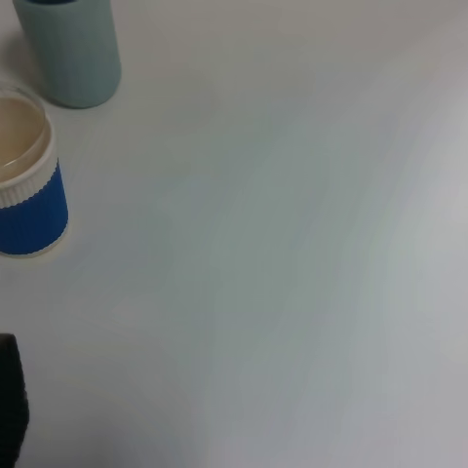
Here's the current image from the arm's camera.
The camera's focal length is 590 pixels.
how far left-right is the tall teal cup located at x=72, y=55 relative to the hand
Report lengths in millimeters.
129 mm left

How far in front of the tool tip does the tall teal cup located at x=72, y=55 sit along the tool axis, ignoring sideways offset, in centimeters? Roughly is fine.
33 cm

